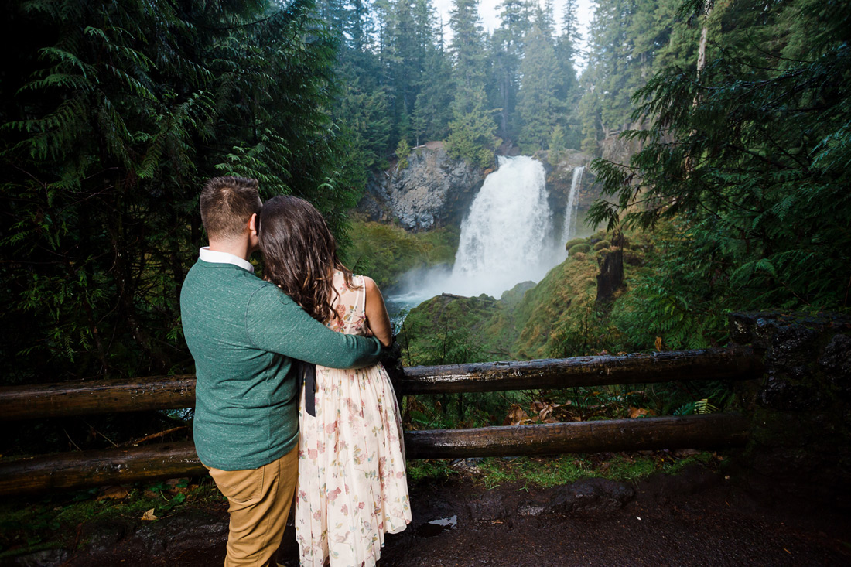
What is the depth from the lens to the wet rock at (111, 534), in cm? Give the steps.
Edge pixels: (83, 539), (134, 525)
Real size across the line of sight ≈ 36.4 cm
Apparent size = √((134 − 83)² + (539 − 525)²) = 53 px
Focal length ≈ 380 px
Distance = focal length × real size / apparent size = 380 × 36.4 / 53 = 261.0 cm
